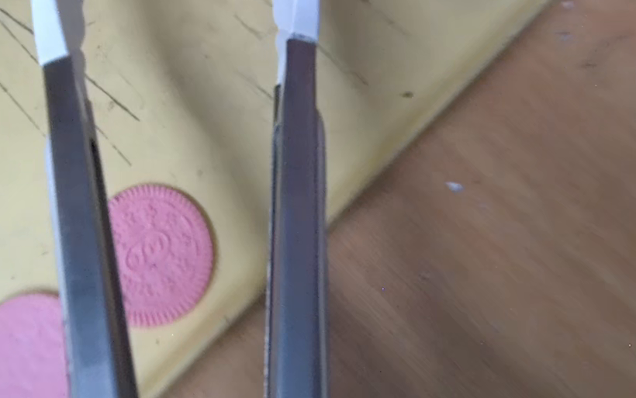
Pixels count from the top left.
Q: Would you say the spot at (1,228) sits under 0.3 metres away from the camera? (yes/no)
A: yes
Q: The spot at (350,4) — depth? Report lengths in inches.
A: 8.1 inches, roughly.
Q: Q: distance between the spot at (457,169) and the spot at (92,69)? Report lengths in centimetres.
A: 13.4 centimetres
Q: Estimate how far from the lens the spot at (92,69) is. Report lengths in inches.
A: 6.8 inches from the camera.
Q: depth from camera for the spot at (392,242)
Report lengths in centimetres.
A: The camera is 18.8 centimetres from the spot at (392,242).
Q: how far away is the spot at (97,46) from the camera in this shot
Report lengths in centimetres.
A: Depth: 17.6 centimetres.
